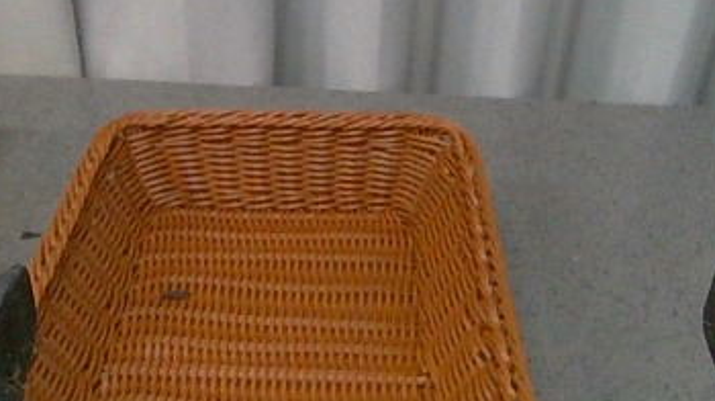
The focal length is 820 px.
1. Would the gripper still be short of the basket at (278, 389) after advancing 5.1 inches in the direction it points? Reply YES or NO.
YES.
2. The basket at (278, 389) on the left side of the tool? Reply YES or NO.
YES.
